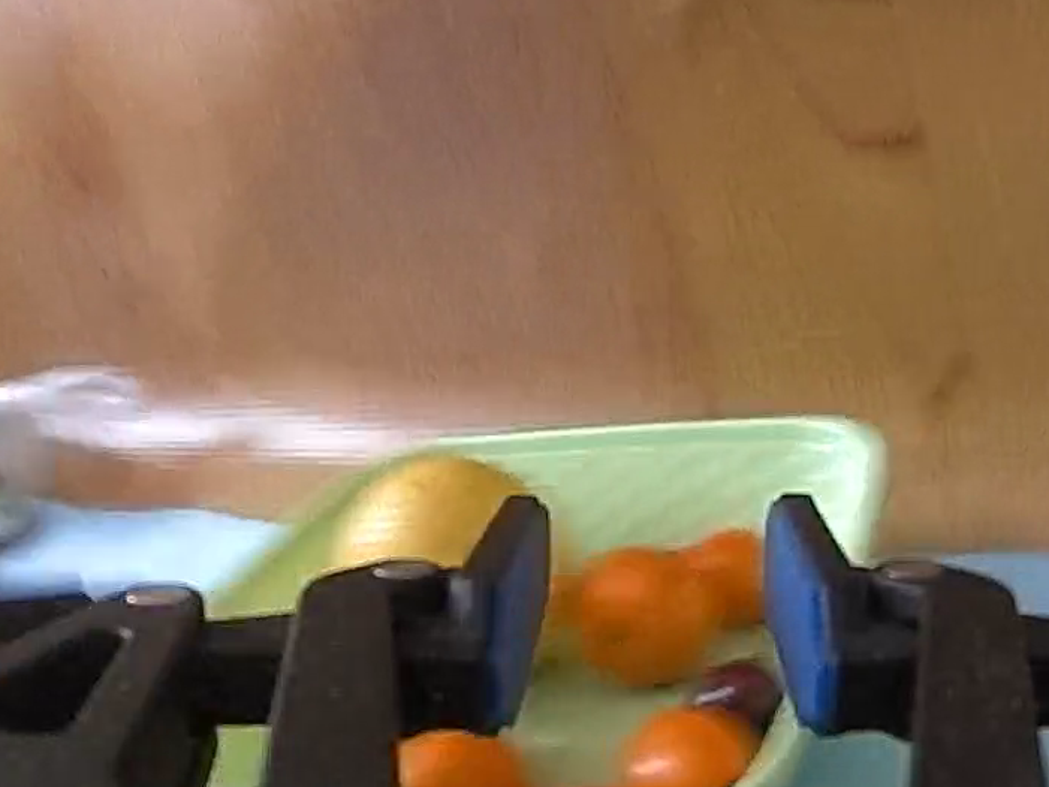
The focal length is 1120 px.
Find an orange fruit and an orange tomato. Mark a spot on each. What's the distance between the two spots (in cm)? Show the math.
Orange fruit: pixel (648, 618), depth ≈ 27.6 cm
Orange tomato: pixel (690, 753), depth ≈ 21.7 cm
Gap across the image ≈ 1.5 cm
Depth gap = 27.6 − 21.7 = 5.9 cm
Distance = √(gap across the image² + depth gap²) = √(1.5² + 5.9²) = 6.1 cm
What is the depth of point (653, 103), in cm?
34.0
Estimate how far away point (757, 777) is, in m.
0.174
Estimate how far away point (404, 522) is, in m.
0.278
